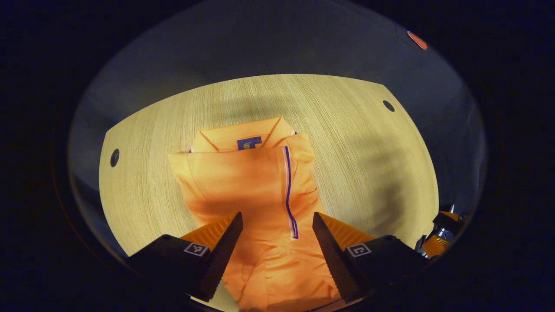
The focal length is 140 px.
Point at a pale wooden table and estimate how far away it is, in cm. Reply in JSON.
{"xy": [373, 164], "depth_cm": 24.8}
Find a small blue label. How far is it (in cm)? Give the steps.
Position in the image: (248, 143)
Opposite edges: (237, 145), (261, 141)
Size in the image = √((261 − 237)² + (145 − 141)²) = 24 px
Physical size ≈ 4.1 cm
Distance from the camera = focal length × physical size / size in the image = 140 × 4.1 / 24 = 23.9 cm
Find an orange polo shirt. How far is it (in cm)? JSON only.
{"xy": [243, 186], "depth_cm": 18.8}
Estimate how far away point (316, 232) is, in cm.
12.9
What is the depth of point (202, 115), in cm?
25.0
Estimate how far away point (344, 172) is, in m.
0.23
